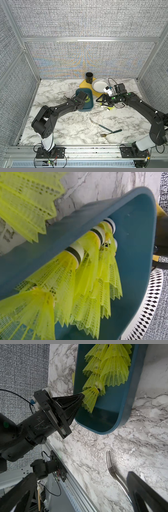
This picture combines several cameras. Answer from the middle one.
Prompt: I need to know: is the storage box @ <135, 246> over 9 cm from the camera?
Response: Yes

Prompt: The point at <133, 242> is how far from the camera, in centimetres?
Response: Close to 20.6 cm.

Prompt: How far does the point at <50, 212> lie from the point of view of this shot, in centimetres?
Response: The camera is 8.4 cm from the point at <50, 212>.

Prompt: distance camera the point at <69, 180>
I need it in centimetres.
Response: I'd estimate 15.7 cm.

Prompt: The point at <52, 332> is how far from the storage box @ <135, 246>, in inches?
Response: They're about 6.2 in apart.

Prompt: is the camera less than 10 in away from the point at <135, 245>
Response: Yes

